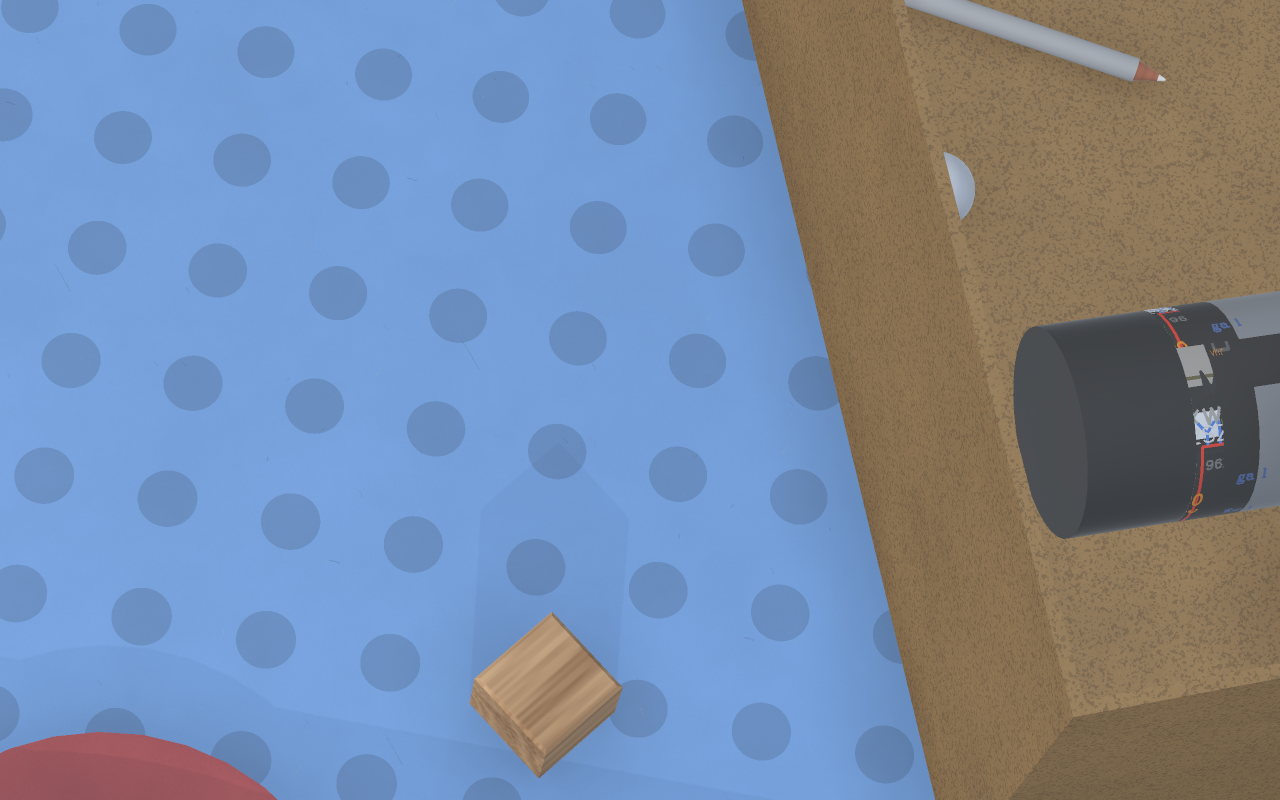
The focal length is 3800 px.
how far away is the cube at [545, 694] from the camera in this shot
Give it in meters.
1.35
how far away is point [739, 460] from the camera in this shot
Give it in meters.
1.42
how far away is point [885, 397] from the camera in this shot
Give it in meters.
1.35
